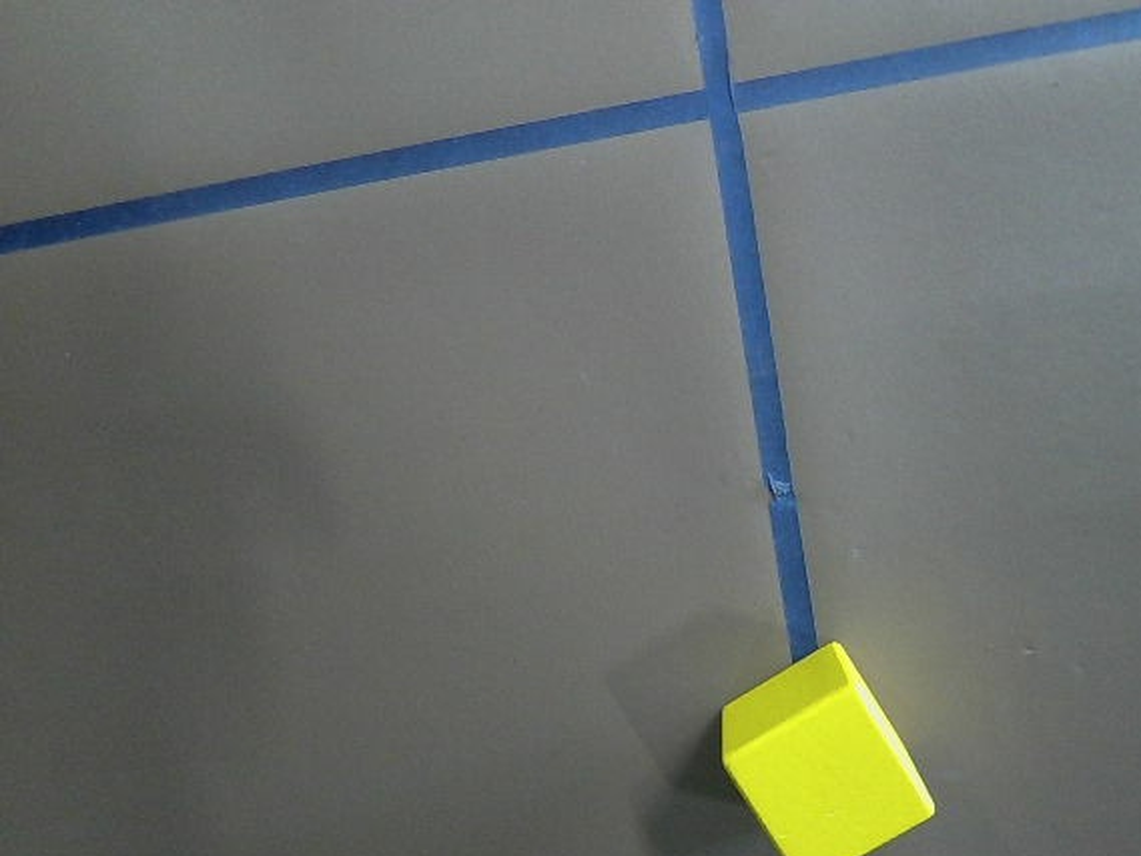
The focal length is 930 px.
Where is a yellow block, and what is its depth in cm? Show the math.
Pixel: (817, 760)
Edge pixels: (769, 681), (870, 849)
Size in pixels = √((870 − 769)² + (849 − 681)²) = 196 px
Real size ≈ 6.2 cm
Distance = focal length × real size / size in pixels = 930 × 6.2 / 196 = 29.4 cm
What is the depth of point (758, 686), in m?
0.333
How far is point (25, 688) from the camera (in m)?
0.351
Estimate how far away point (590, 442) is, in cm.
32.8
